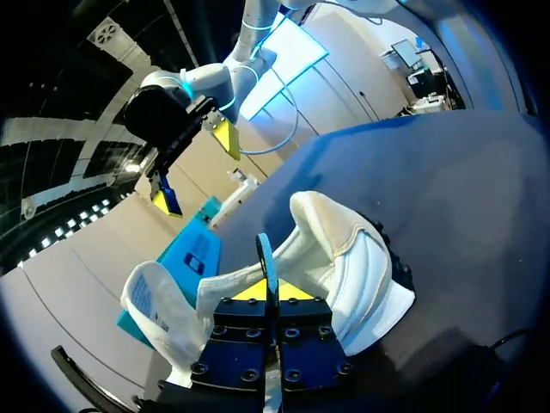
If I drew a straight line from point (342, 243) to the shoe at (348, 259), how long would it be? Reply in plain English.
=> Estimated: 1 centimetre.
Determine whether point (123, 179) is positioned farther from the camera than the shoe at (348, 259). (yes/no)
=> yes
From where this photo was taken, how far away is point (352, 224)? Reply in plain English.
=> About 10 centimetres from the camera.
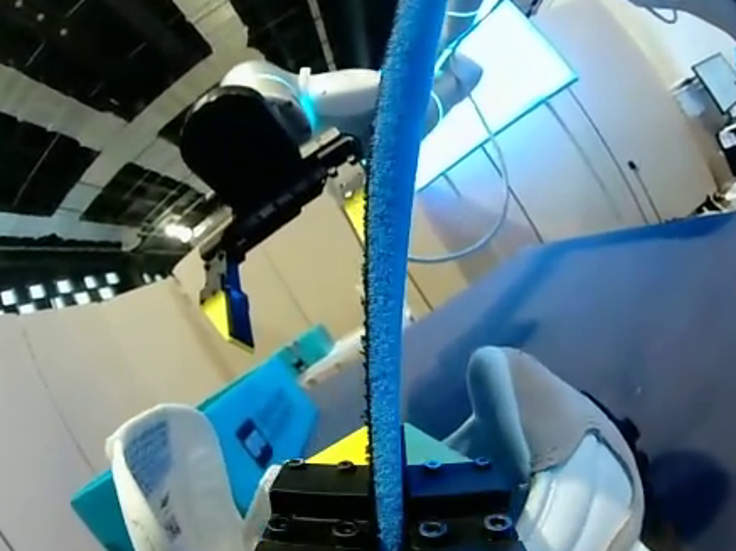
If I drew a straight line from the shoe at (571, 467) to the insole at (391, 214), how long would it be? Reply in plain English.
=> Estimated: 8 centimetres.
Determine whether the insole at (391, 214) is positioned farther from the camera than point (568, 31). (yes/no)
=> no
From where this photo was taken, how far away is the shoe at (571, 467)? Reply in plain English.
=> About 7 centimetres from the camera.
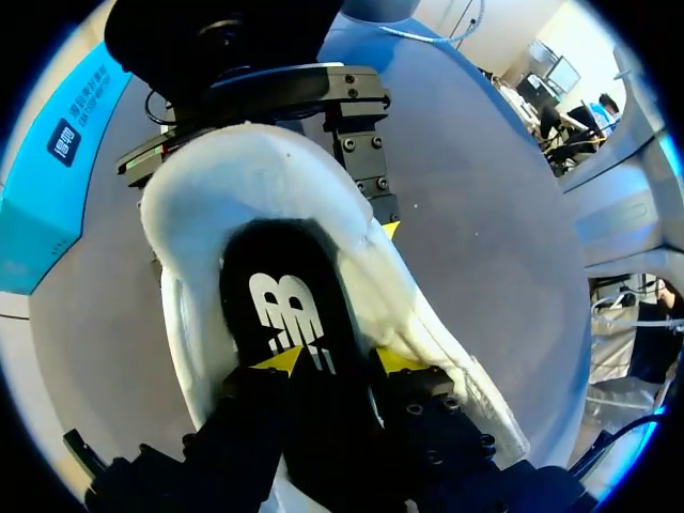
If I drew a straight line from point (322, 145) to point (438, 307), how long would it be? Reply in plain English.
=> Estimated: 16 centimetres.
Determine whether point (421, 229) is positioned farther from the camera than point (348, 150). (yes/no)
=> yes
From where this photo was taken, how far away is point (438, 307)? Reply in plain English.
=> About 15 centimetres from the camera.
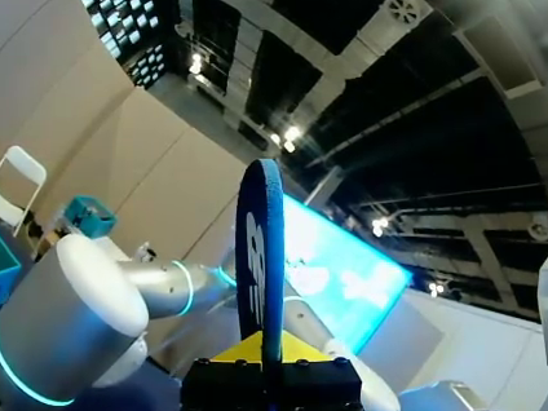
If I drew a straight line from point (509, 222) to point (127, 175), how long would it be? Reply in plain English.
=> Estimated: 733 centimetres.
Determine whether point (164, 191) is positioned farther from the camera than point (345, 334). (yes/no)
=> yes
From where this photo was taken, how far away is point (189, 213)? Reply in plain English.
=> About 210 centimetres from the camera.
